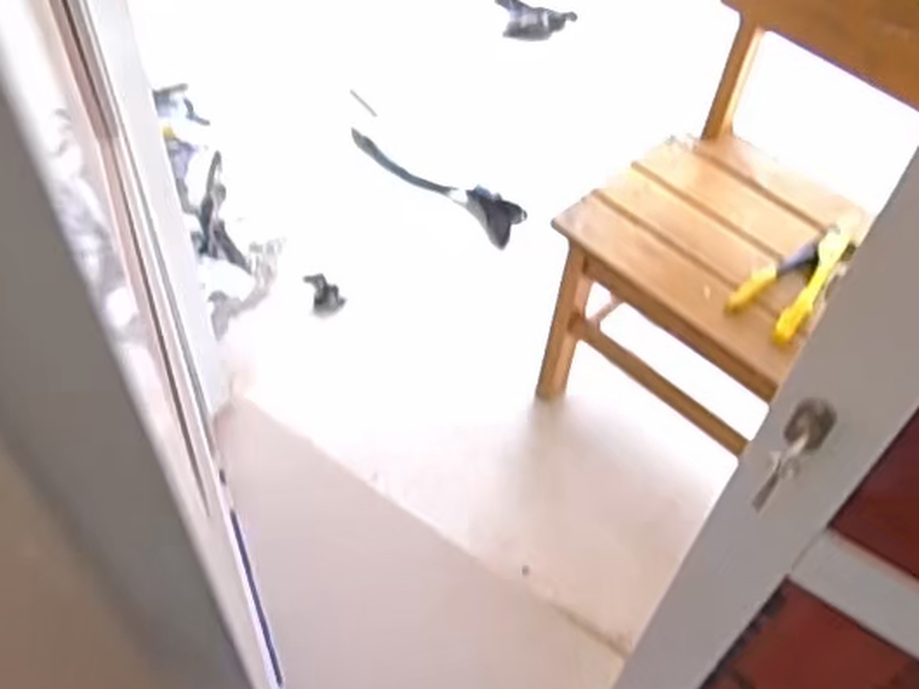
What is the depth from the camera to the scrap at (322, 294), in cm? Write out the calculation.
Edges: (317, 273), (331, 313)
True size across the view ≈ 8.3 cm
Apparent size = sqrt((331 - 317)^2 + (313 - 273)^2) = 42 px
Focal length ≈ 970 px
Distance from the camera = focal length * true size / apparent size = 970 * 8.3 / 42 = 191.7 cm
